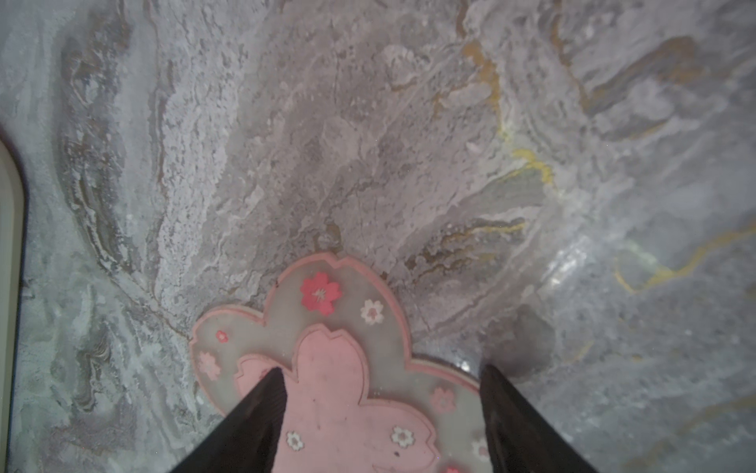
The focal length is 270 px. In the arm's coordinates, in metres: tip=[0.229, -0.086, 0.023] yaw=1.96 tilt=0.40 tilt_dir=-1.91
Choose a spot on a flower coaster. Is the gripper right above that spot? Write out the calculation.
Flower coaster: at (384, 411)
Where the gripper would land: (387, 355)
Error right in the image ~ -0.001 m
Error up in the image ~ -0.026 m
Image right, in the arm's axes = (cos(yaw), sin(yaw)) = (cos(1.96), sin(1.96)) = (-0.379, 0.925)
Image up, in the arm's axes = (-sin(yaw), cos(yaw)) = (-0.925, -0.379)
Move = error right * image right + error up * image up = -0.001 * (-0.379, 0.925) + (-0.026) * (-0.925, -0.379) = (0.024, 0.009) m
New position = tip + move = (0.229, -0.086) + (0.024, 0.009) = (0.253, -0.077) m
Length of the move = sqrt(0.024**2 + 0.009**2) = 0.026 m
Lined up (within 0.02 m)? 0.026 >= 0.02, so no
